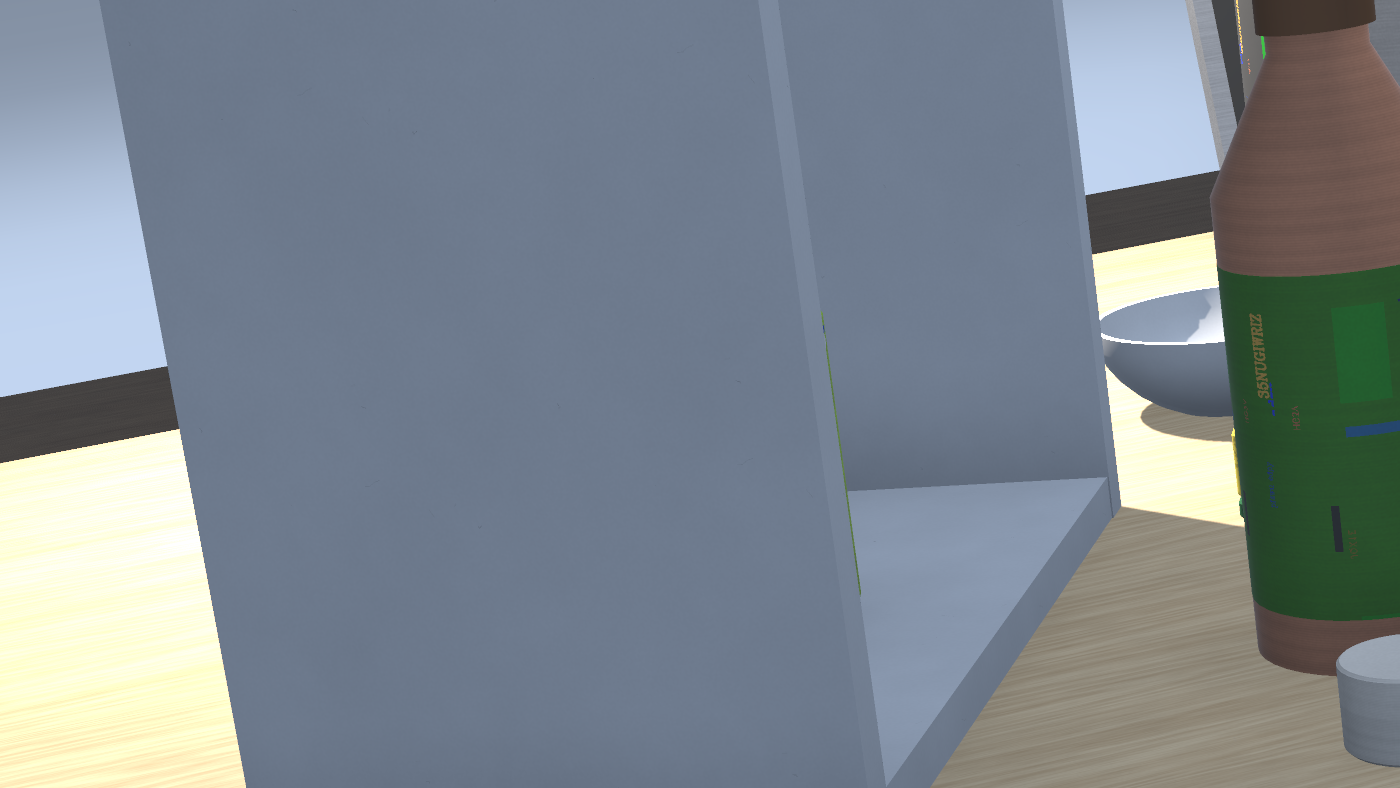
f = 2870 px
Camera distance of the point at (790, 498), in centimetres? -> 63.8cm from the camera.
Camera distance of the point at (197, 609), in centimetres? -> 96.2cm from the camera.
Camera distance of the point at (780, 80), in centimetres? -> 62.3cm from the camera.
